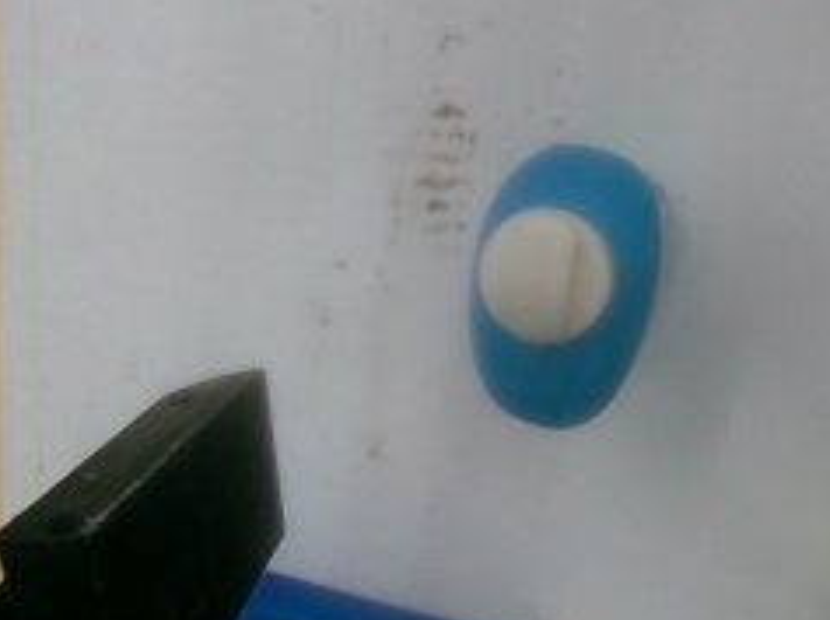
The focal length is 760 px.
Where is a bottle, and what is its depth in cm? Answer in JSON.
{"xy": [569, 281], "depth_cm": 18.2}
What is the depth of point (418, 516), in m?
0.416
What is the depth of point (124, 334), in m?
0.436
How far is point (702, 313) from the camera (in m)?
0.364
